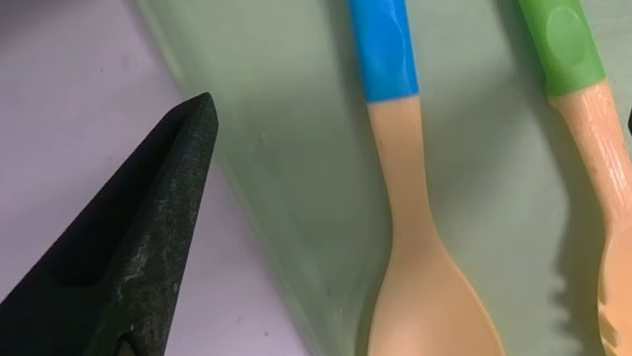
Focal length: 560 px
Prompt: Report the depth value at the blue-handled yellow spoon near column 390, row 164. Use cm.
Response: 15.3

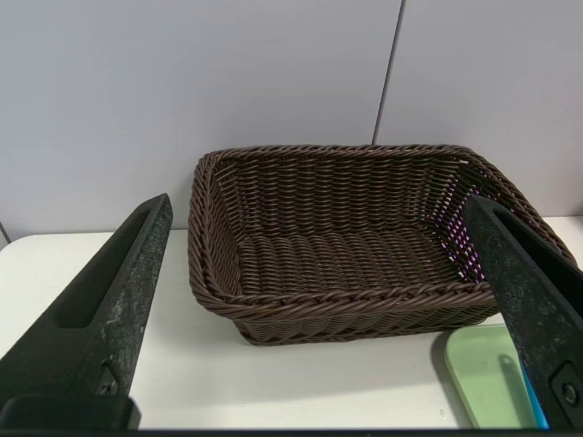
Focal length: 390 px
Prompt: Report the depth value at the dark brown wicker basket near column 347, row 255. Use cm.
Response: 42.5

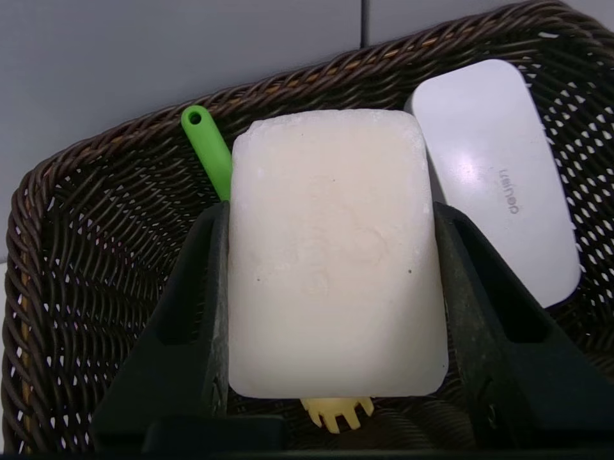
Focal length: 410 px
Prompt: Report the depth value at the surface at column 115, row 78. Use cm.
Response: 19.7

